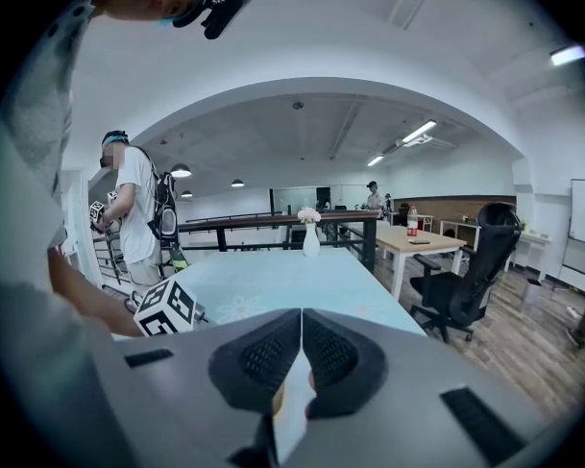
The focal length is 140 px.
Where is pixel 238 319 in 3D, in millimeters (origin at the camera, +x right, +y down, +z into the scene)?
(-156, 242, 367)

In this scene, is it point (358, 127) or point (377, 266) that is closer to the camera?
point (377, 266)

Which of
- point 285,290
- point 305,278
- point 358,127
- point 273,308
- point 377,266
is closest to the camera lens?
point 273,308

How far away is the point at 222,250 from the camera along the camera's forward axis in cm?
120.4

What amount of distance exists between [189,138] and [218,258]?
14.277 feet

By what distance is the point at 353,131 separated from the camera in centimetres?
353.9

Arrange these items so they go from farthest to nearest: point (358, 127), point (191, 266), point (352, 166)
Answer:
point (352, 166), point (358, 127), point (191, 266)

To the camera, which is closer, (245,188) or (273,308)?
(273,308)

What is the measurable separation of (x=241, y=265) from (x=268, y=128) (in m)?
4.066

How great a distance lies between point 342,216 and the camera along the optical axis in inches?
40.37

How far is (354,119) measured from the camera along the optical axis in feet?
9.369

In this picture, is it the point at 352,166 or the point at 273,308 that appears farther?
the point at 352,166

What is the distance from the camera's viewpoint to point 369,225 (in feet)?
3.440

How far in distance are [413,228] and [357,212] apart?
0.529 m

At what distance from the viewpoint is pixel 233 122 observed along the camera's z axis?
3.002 m

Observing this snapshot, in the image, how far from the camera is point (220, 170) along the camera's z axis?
483.6 centimetres

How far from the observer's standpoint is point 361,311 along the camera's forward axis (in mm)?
354

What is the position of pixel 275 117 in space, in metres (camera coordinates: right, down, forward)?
(-0.457, -2.849, 3.031)

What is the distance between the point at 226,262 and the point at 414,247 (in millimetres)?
1314

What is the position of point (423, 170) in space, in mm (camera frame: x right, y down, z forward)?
(4256, -2136, 3528)

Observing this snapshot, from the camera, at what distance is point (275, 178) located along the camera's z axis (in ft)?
16.096

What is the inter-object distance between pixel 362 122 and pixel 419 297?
4147 millimetres

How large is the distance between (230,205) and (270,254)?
15.230 ft
